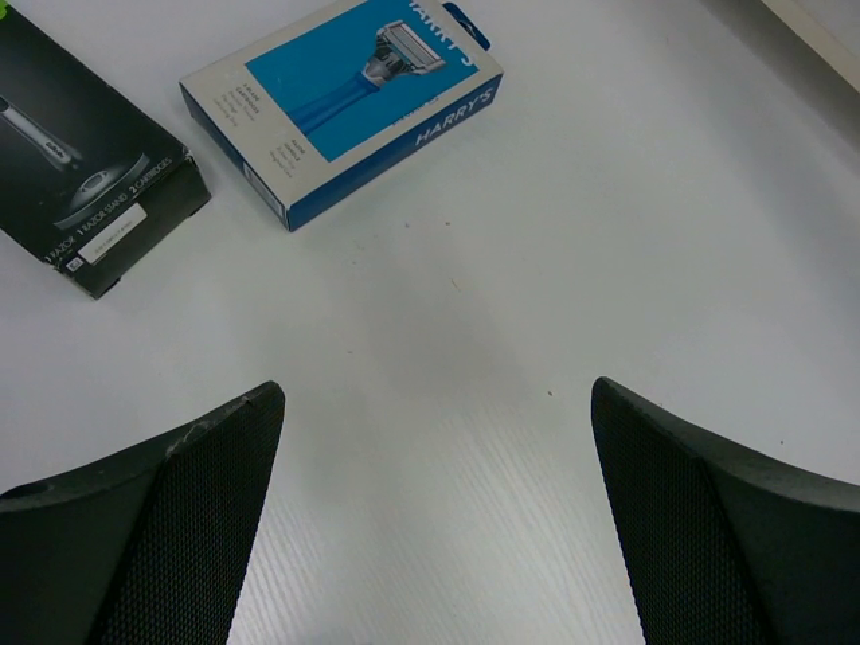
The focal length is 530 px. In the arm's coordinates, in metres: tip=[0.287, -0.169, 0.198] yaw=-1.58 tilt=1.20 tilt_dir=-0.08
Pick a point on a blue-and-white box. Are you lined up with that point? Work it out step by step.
Blue-and-white box: pixel (336, 97)
Where the gripper would land if lowered vertically: (384, 449)
Error right in the picture: about -0.040 m
Error up in the picture: about 0.223 m
Picture right, in the arm's axes = (cos(yaw), sin(yaw)) = (cos(-1.58), sin(-1.58)) = (-0.009, -1.000)
Picture up, in the arm's axes = (-sin(yaw), cos(yaw)) = (1.000, -0.009)
Move = error right * picture right + error up * picture up = -0.040 * (-0.009, -1.000) + 0.223 * (1.000, -0.009) = (0.223, 0.038) m
New position = tip + move = (0.287, -0.169) + (0.223, 0.038) = (0.510, -0.131) m
Length of the move = sqrt(0.223^2 + 0.038^2) = 0.226 m
Lined up (within 0.02 m)? 0.226 >= 0.02, so no
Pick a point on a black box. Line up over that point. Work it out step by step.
Black box: pixel (97, 182)
Where the gripper would land if lowered vertically: (384, 449)
Error right in the picture: about -0.162 m
Error up in the picture: about 0.134 m
Picture right, in the arm's axes = (cos(yaw), sin(yaw)) = (cos(-1.58), sin(-1.58)) = (-0.009, -1.000)
Picture up, in the arm's axes = (-sin(yaw), cos(yaw)) = (1.000, -0.009)
Move = error right * picture right + error up * picture up = -0.162 * (-0.009, -1.000) + 0.134 * (1.000, -0.009) = (0.135, 0.161) m
New position = tip + move = (0.287, -0.169) + (0.135, 0.161) = (0.422, -0.008) m
Length of the move = sqrt(0.135^2 + 0.161^2) = 0.210 m
Lined up before the move (within 0.02 m)? 0.210 >= 0.02, so no
